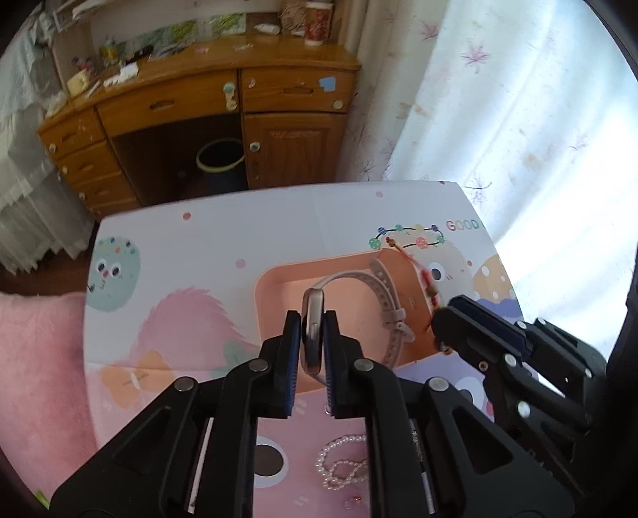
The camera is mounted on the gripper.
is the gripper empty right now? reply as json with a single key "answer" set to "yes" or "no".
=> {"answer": "no"}
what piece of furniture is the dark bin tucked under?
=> it's under the wooden desk, in the open space between the drawers.
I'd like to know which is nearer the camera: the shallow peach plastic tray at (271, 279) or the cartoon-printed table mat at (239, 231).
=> The shallow peach plastic tray.
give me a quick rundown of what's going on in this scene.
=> a black gripper is holding a watch with a pale strap over a peach tray on a table covered in cute cartoon characters. there's a beaded bracelet at the tray's far edge and a string of pearly beads closer to the camera. behind the table are a wooden desk, a sheer patterned curtain and something pink and fluffy off to the left.
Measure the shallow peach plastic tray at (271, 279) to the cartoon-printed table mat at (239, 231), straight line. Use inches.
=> 3.8 in.
